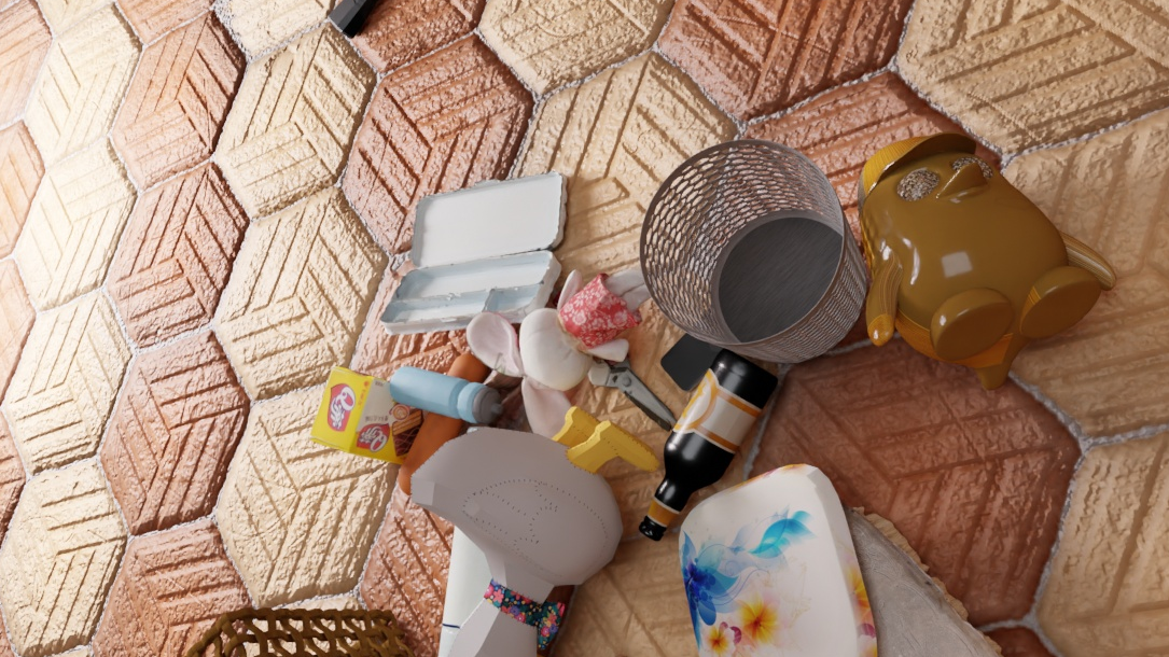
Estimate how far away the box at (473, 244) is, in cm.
107.4
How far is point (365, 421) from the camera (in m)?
1.02
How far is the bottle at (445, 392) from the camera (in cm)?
99.3
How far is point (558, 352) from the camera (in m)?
0.91
